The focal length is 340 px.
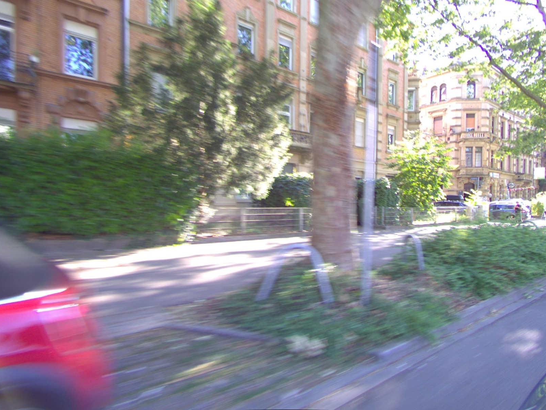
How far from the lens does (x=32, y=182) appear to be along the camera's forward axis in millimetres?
7364

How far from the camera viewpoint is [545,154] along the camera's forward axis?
1938 inches

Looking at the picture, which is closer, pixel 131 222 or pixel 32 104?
pixel 131 222

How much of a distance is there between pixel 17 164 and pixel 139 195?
2.52m

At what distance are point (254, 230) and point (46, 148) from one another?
622cm

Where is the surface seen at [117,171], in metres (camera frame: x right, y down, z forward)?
(-3.71, -0.77, 8.24)

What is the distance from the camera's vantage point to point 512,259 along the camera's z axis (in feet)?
19.2

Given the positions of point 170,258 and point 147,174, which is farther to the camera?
point 147,174

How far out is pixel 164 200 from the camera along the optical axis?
911cm

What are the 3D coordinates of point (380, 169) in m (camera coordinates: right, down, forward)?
(7.95, -2.50, 24.69)

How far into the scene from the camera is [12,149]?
281 inches

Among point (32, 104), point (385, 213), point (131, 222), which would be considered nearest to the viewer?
point (131, 222)

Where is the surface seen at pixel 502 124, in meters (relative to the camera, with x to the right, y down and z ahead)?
(27.19, -9.23, 39.03)

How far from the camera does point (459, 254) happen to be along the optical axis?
18.0 feet

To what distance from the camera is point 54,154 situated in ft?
24.9

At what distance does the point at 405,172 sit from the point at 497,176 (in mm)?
27339

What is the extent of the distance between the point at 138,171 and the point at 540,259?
29.5 feet

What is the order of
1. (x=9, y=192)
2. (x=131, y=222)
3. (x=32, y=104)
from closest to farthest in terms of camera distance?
(x=9, y=192), (x=131, y=222), (x=32, y=104)

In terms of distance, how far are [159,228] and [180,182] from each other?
1304 millimetres

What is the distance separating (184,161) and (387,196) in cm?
1056

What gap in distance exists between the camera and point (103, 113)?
10346mm

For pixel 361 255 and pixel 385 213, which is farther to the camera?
pixel 385 213

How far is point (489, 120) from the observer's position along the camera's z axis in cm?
3673
